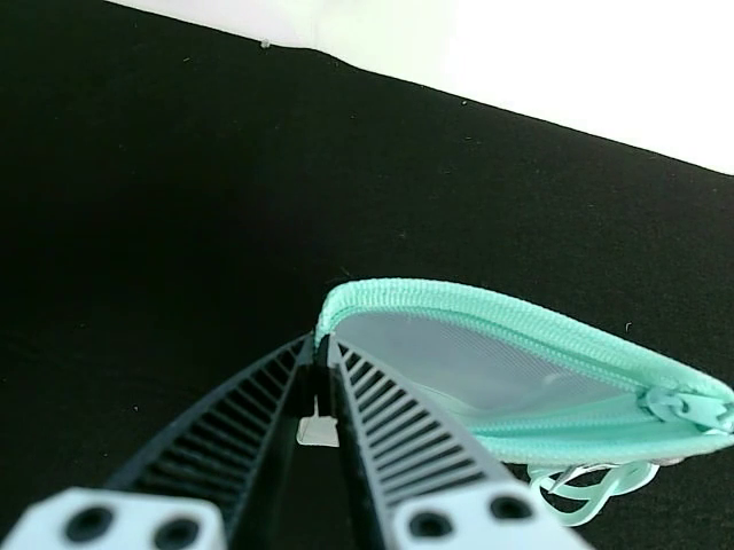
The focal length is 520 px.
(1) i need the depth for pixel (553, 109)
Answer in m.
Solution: 0.348 m
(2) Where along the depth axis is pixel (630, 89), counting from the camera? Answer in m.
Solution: 0.356 m
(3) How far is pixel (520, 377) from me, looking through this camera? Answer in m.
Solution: 0.164 m
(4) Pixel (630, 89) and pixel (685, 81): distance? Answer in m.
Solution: 0.042 m
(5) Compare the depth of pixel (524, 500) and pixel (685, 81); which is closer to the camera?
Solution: Pixel (524, 500)
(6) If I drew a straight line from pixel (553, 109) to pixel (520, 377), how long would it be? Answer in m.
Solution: 0.244 m
